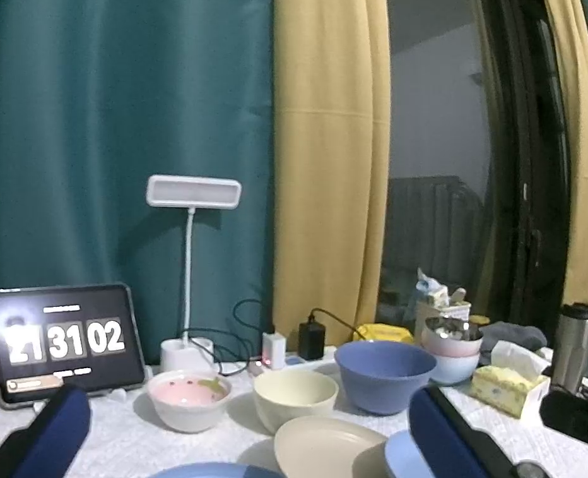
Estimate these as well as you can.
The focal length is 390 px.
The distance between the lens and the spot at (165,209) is 63.1 cm.
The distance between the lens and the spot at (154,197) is 55.6 cm.
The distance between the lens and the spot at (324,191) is 71.6 cm.
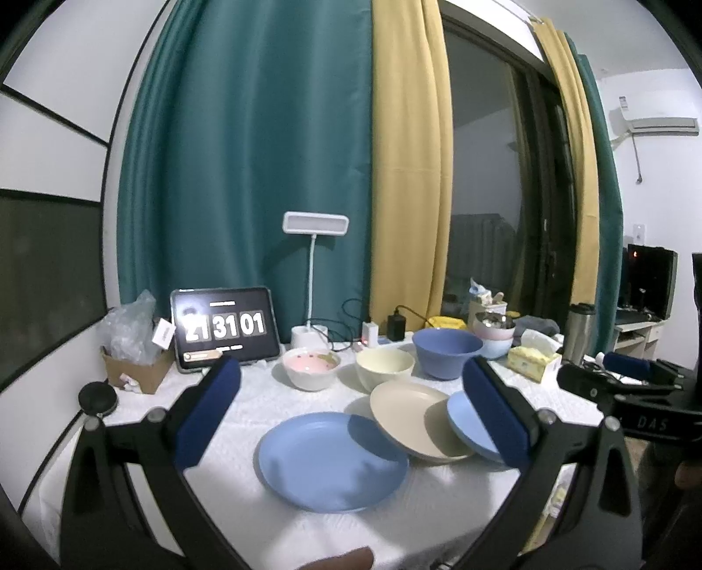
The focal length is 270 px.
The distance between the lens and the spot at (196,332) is 51.4 cm.
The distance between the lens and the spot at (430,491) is 25.1 cm.
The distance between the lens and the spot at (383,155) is 64.5 cm.
